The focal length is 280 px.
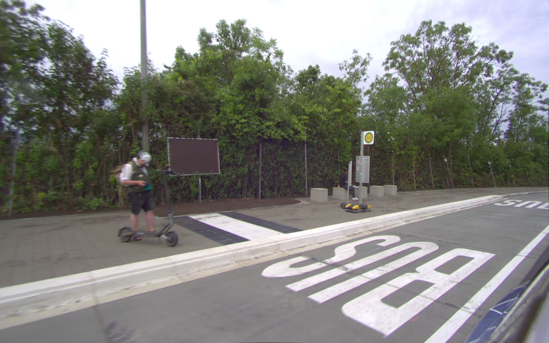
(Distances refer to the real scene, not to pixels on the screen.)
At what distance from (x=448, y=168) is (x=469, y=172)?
6.94 ft

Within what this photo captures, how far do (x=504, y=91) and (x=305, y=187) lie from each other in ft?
93.6

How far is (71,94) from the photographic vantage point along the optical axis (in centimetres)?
816

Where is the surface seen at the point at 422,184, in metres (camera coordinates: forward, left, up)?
(19.60, -10.49, -1.10)

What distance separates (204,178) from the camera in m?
10.3

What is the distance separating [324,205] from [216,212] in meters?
3.88

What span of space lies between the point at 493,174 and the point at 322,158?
1849cm

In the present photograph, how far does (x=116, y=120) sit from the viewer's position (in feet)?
30.5

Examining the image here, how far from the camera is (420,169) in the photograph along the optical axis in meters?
19.8

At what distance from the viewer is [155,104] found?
9676 millimetres

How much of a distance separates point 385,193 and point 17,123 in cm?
1475

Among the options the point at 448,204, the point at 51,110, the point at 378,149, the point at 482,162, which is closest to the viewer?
the point at 51,110

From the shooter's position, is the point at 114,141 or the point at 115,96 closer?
the point at 115,96

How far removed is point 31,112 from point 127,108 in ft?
9.61

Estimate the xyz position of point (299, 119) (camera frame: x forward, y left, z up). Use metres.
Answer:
(13.07, -1.31, 2.18)

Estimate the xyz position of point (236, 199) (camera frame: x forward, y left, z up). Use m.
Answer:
(10.77, 1.31, -1.14)

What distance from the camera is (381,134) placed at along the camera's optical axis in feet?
54.3

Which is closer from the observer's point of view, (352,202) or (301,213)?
(301,213)

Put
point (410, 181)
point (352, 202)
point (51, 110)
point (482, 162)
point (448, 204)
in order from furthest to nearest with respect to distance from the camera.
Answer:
1. point (482, 162)
2. point (410, 181)
3. point (448, 204)
4. point (352, 202)
5. point (51, 110)

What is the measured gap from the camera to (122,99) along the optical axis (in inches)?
337

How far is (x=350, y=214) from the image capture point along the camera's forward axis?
27.0ft

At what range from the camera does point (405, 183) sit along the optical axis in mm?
18292

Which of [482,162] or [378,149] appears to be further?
[482,162]
